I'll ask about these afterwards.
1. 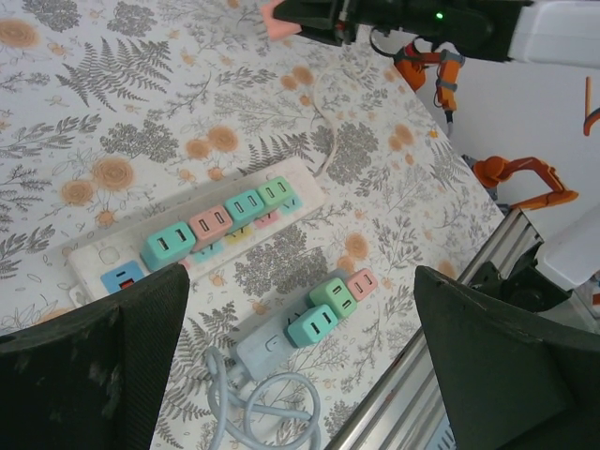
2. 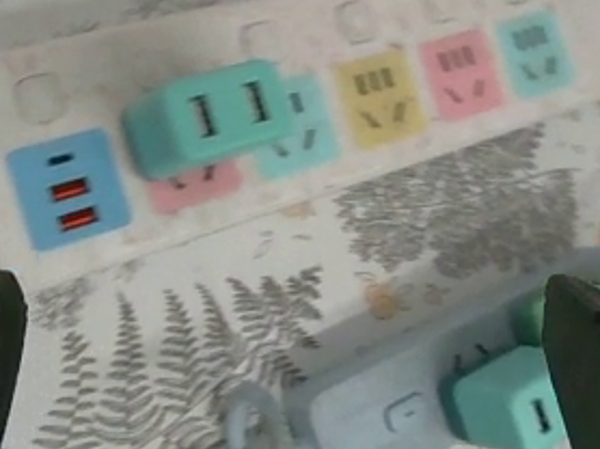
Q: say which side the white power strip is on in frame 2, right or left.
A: right
